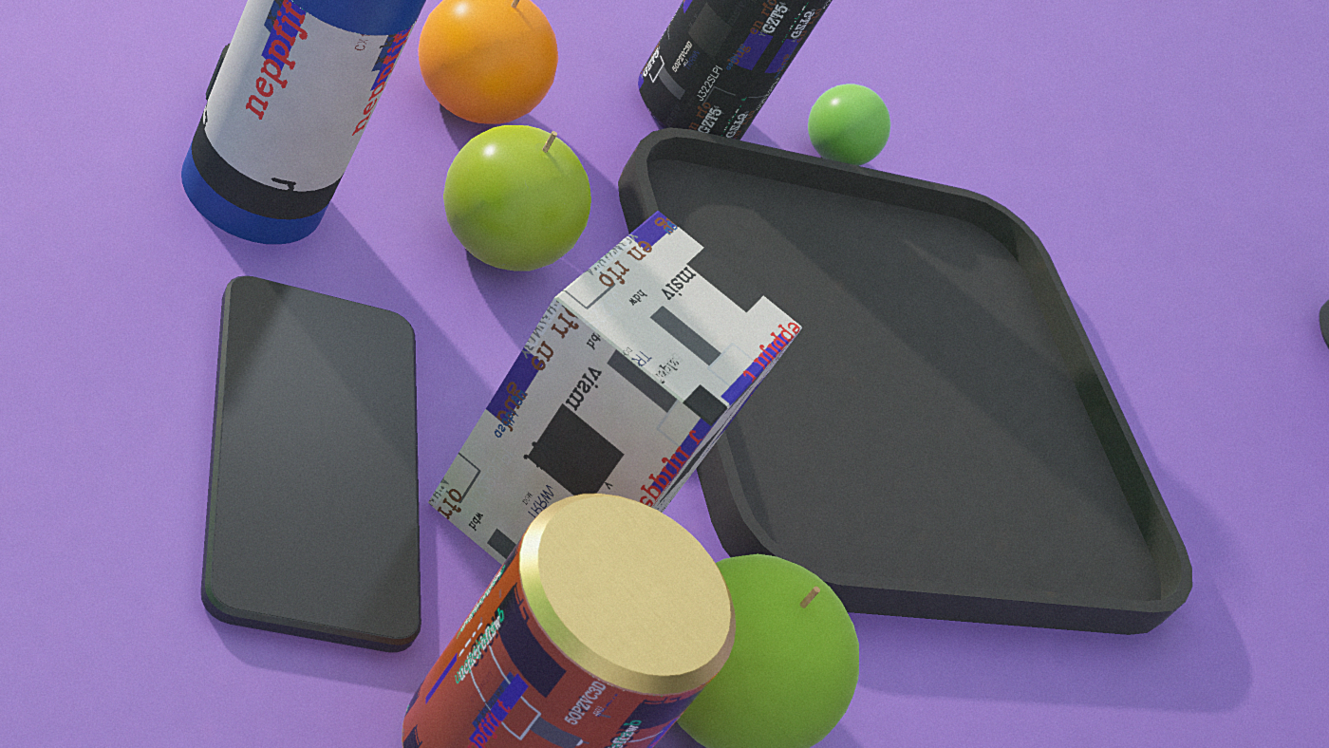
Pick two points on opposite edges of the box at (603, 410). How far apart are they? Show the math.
Actual size ≈ 13.9 cm
Endpoints: (493, 557), (718, 260)
Size in pixels = √((718 − 493)² + (557 − 260)²) = 373 px
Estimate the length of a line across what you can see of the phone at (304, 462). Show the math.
Actual size ≈ 7.8 cm
Endpoints: (211, 456), (417, 471)
Size in pixels = √((417 − 211)² + (471 − 456)²) = 207 px
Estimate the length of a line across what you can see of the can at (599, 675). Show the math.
Actual size ≈ 7.1 cm
Endpoints: (481, 595), (671, 724)
Size in pixels = √((671 − 481)² + (724 − 595)²) = 230 px
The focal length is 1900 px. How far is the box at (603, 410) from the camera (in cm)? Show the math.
Depth = focal length × actual size / size in pixels = 1900 × 13.9 / 373 = 70.8 cm
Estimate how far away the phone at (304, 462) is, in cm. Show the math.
Depth = focal length × actual size / size in pixels = 1900 × 7.8 / 207 = 71.6 cm
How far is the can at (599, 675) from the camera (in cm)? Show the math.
Depth = focal length × actual size / size in pixels = 1900 × 7.1 / 230 = 58.7 cm
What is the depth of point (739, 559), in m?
0.69
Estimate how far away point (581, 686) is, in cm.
56.6
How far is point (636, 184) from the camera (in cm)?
87.9
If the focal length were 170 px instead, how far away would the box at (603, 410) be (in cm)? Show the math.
Depth = focal length × actual size / size in pixels = 170 × 13.9 / 373 = 6.3 cm
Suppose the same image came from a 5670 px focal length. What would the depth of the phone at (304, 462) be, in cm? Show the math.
Depth = focal length × actual size / size in pixels = 5670 × 7.8 / 207 = 213.7 cm
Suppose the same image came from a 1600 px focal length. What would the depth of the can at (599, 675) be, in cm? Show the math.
Depth = focal length × actual size / size in pixels = 1600 × 7.1 / 230 = 49.4 cm
